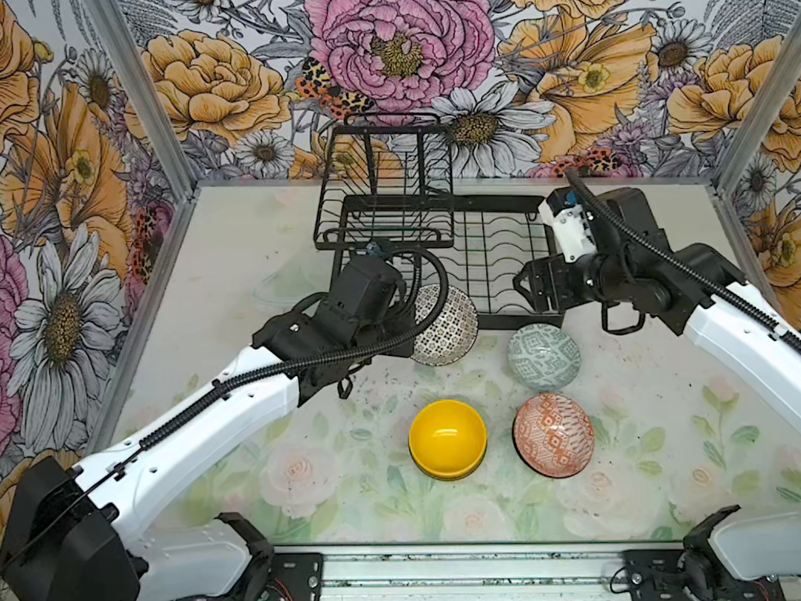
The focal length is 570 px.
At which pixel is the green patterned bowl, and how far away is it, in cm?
(544, 357), 95.8 cm
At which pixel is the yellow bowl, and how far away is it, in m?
(449, 437), 0.842 m
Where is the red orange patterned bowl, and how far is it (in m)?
(553, 435), 0.864 m
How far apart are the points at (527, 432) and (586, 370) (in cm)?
15.7
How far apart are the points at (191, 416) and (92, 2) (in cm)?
77.7
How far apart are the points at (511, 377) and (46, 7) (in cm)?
91.3
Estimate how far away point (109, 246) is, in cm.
98.8
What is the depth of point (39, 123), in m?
0.815
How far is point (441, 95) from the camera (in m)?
1.109
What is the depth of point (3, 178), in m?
0.744
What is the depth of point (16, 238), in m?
0.767
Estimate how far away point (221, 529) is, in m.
0.632
